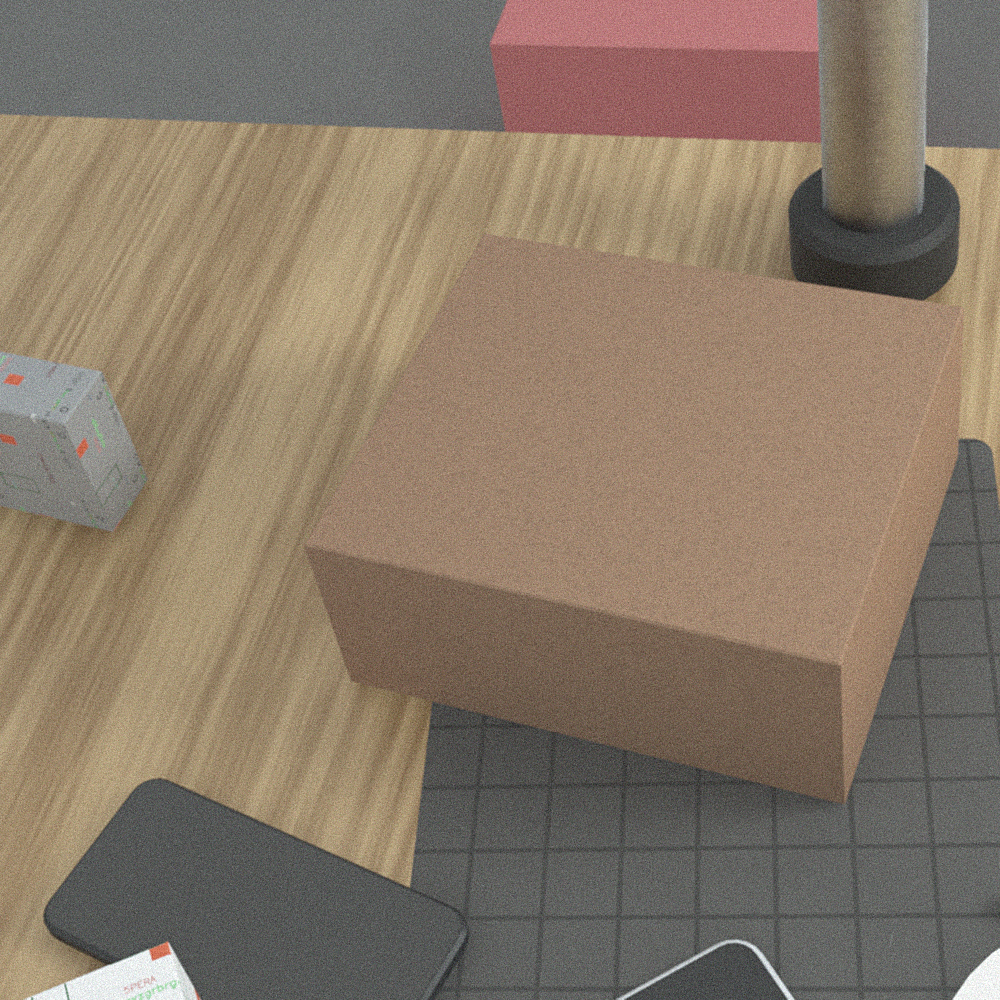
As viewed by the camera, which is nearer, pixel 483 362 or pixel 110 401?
pixel 483 362

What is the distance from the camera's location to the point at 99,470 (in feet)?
2.595

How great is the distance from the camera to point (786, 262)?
0.859m

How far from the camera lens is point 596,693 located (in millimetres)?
678

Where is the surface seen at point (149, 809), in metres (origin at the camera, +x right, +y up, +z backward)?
(-0.128, -0.113, -0.704)

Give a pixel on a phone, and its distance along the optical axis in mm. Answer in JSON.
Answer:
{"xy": [250, 907], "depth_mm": 671}

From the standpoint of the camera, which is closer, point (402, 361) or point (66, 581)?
point (66, 581)

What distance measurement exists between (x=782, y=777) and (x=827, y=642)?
0.252 ft

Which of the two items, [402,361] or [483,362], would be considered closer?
[483,362]

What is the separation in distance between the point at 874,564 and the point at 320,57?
184.2cm

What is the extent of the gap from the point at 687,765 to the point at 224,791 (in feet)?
0.564

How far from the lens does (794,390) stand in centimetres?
69.2

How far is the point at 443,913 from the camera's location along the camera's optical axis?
0.658 metres

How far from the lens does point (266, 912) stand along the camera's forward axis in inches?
26.31

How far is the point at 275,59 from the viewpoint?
2.366 meters

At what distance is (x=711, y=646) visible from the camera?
630 millimetres

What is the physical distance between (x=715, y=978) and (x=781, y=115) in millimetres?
1444

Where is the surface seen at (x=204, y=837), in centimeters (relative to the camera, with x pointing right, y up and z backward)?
(-10.6, -12.2, -69.3)
